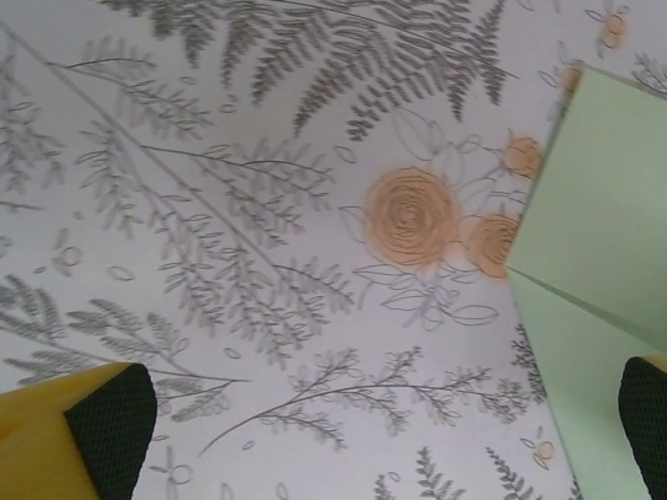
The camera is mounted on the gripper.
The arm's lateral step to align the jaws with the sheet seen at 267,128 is 4 cm left.
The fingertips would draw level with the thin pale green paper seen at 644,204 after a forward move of 13 cm.
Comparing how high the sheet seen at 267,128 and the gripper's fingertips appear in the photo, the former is higher.
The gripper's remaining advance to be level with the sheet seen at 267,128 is 10 cm.
